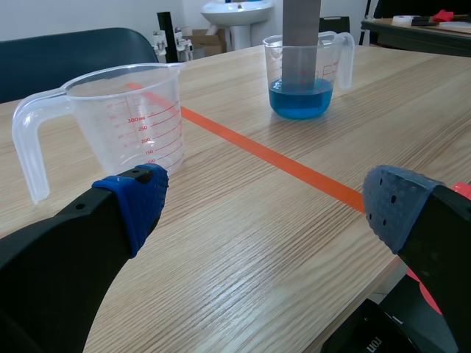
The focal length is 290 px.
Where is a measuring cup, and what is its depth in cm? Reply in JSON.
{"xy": [302, 73], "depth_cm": 31.7}
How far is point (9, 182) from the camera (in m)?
0.274
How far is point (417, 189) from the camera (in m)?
0.085
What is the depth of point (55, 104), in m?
0.205
